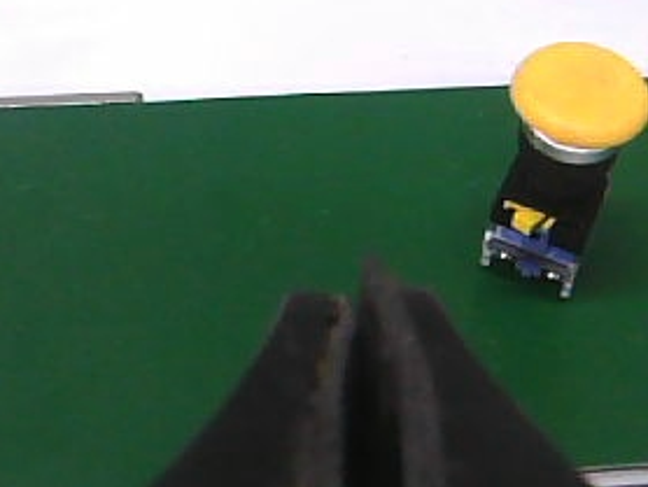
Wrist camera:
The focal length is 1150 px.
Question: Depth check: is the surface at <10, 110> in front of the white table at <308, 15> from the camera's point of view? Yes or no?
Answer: yes

